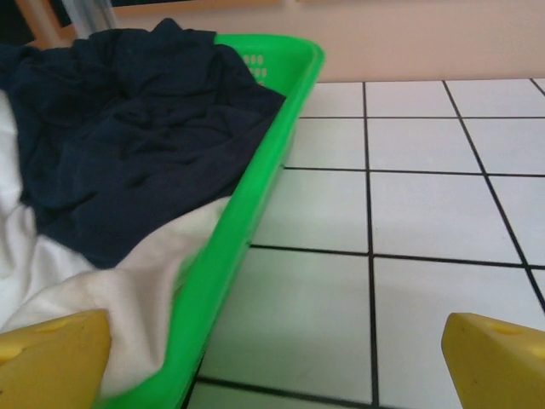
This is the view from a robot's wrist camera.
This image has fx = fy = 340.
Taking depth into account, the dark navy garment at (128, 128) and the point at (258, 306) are 14 cm apart.
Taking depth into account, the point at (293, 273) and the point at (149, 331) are 14 cm apart.
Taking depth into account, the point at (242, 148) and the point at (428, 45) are 32 cm apart.
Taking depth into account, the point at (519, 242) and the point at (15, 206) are 34 cm apart.
